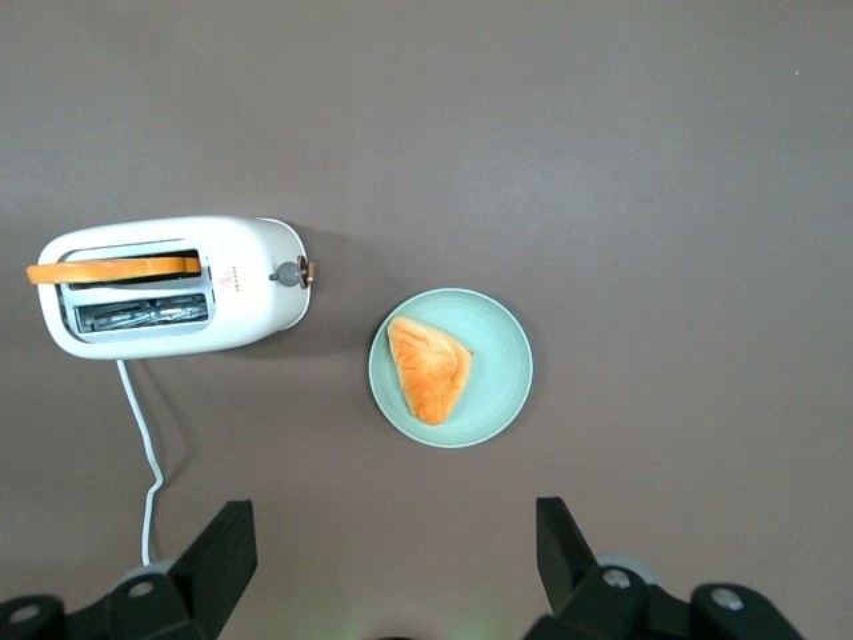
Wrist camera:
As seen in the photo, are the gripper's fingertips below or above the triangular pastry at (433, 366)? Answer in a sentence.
In the photo, the gripper's fingertips are below the triangular pastry at (433, 366).
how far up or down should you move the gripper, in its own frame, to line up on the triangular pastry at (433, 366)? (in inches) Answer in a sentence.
The TCP, moving up or down in the gripper's own frame to center on the triangular pastry at (433, 366), needs to go 2.2 in down.
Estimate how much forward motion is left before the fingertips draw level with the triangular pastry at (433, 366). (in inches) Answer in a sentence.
For the fingertips to be even with the triangular pastry at (433, 366), the arm must advance 17.4 in.
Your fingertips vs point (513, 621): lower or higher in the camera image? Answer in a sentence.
The fingertips are higher in the camera image.
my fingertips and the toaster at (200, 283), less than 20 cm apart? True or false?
false
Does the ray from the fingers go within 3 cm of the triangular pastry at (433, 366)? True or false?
false
